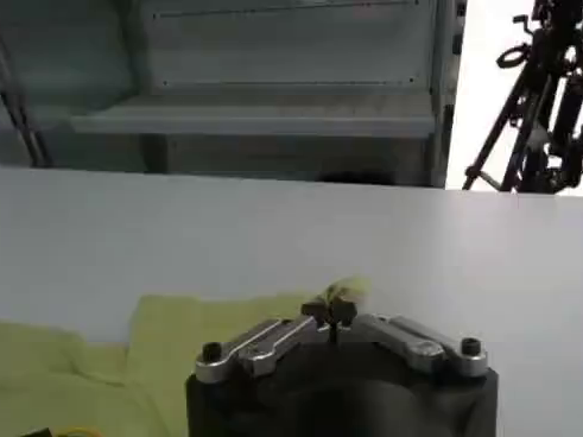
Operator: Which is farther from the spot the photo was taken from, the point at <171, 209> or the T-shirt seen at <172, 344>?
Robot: the point at <171, 209>
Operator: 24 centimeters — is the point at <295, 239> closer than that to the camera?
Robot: no
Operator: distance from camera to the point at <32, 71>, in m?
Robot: The point at <32, 71> sits about 0.965 meters away.
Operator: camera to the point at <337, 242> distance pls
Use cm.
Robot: Maybe 30.1 centimeters.
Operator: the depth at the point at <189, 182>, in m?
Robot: It's 0.433 meters away.
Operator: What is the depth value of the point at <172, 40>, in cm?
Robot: Somewhere near 125.7 centimeters.
